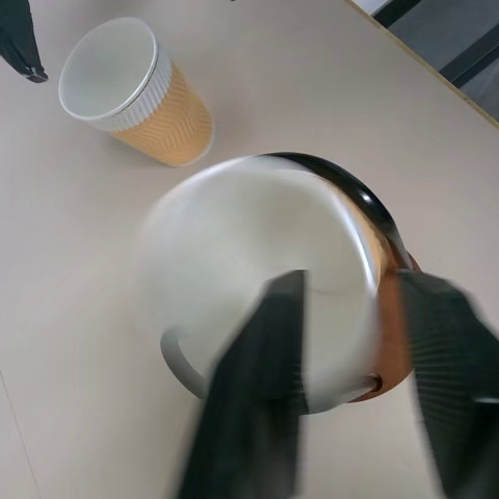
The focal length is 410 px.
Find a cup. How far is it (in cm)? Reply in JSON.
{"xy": [159, 124], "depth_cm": 25.7}
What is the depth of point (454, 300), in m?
0.080
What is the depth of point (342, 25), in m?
0.302
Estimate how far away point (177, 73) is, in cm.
25.5
